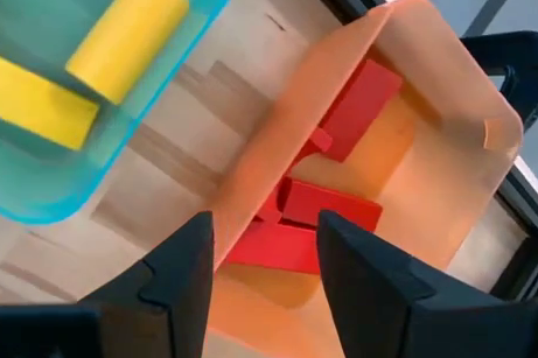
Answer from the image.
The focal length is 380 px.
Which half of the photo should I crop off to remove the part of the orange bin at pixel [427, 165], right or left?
right
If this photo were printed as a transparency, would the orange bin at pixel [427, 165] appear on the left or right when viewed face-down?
left
